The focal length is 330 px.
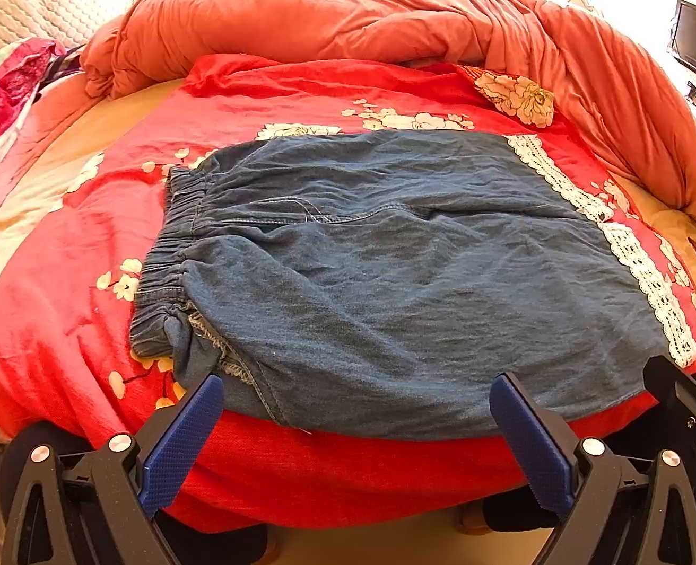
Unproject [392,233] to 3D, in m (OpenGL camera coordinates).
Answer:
(0.033, 0.036, -0.239)

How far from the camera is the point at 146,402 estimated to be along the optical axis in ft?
0.508

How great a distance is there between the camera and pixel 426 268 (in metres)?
0.222

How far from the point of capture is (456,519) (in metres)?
0.476

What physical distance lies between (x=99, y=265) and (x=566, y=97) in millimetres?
807

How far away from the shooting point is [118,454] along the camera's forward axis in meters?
0.057

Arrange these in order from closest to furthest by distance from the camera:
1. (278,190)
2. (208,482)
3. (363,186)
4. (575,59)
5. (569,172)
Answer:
(208,482)
(278,190)
(363,186)
(569,172)
(575,59)

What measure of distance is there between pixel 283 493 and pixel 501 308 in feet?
0.599

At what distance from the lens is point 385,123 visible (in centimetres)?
42.6

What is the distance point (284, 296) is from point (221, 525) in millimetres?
161

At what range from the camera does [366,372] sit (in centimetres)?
16.4

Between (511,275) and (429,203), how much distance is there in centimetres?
9.2

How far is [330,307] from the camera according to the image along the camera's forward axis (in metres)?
0.180

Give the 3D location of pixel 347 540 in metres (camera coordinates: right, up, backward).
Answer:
(-0.004, -0.468, -0.459)

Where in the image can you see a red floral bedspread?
(62, 288)

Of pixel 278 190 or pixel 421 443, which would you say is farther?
pixel 278 190

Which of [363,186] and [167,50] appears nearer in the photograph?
[363,186]

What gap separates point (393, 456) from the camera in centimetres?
16.4
